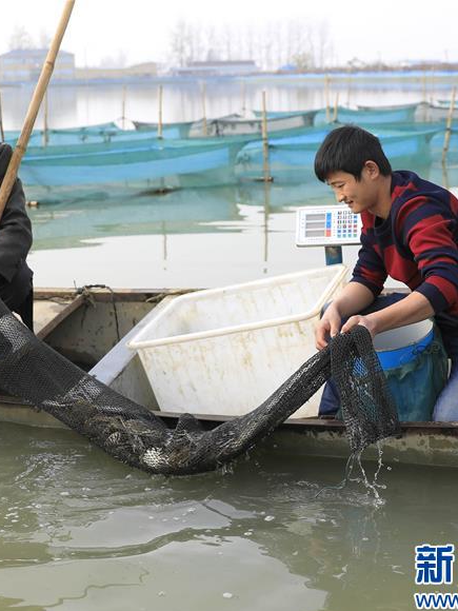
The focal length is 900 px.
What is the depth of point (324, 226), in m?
4.51
